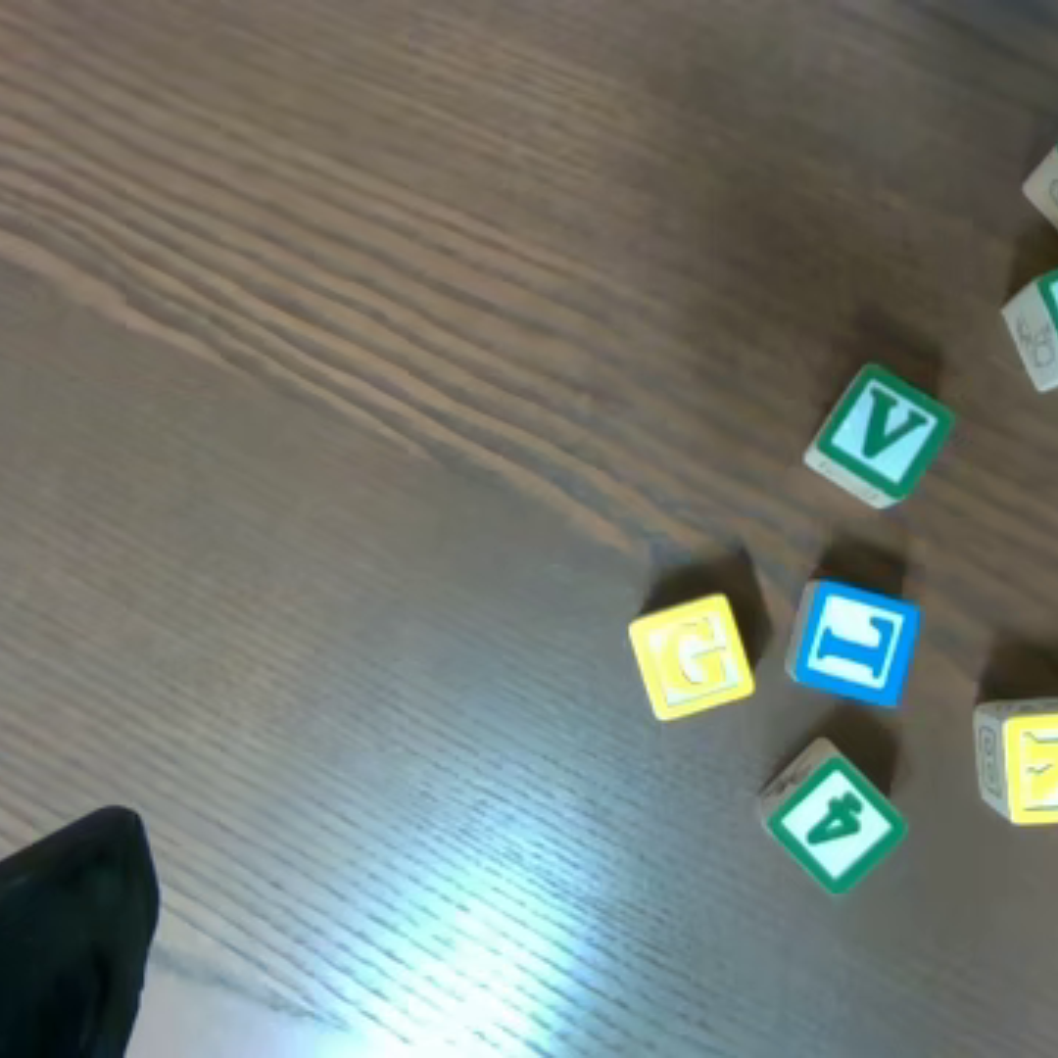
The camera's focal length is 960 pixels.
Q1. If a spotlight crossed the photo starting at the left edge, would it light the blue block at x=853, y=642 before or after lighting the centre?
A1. After.

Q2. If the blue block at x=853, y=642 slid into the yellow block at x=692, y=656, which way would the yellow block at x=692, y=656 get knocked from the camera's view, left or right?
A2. Left.

